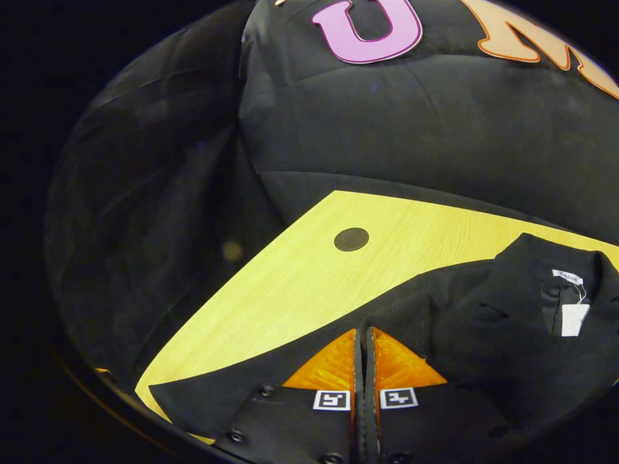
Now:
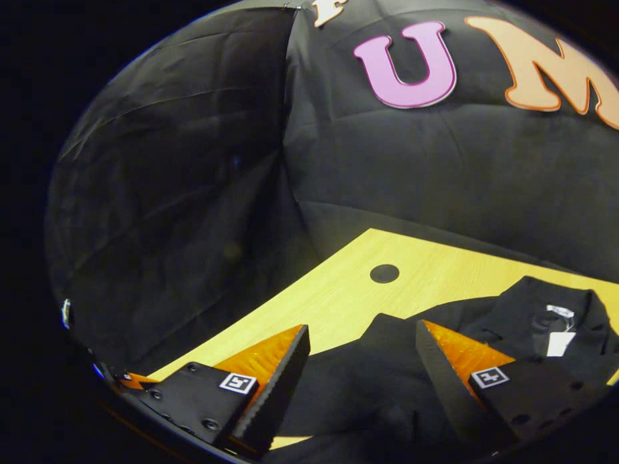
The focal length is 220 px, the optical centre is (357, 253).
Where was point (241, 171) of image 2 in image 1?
[195, 150]
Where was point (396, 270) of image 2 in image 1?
[365, 234]
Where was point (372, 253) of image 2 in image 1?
[337, 217]
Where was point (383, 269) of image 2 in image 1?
[350, 234]
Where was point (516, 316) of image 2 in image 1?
[518, 285]
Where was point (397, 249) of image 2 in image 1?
[365, 210]
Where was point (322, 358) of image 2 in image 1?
[282, 352]
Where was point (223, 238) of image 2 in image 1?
[182, 223]
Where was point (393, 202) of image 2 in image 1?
[359, 162]
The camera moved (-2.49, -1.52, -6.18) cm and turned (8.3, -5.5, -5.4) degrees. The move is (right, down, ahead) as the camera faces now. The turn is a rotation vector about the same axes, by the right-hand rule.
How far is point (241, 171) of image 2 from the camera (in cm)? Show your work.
Same point in image 1: (195, 150)
Lens distortion: too large to triangulate
Depth: about 58.6 cm
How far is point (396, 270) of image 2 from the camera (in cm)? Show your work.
Same point in image 1: (365, 234)
Lens distortion: small
With the camera's turn undone = (365, 234) rotated by (-8.3, 5.5, 5.4) degrees = (387, 268)
Shift in x = 387 - 396 = -9 px, too small to triangulate
Depth: about 37.9 cm
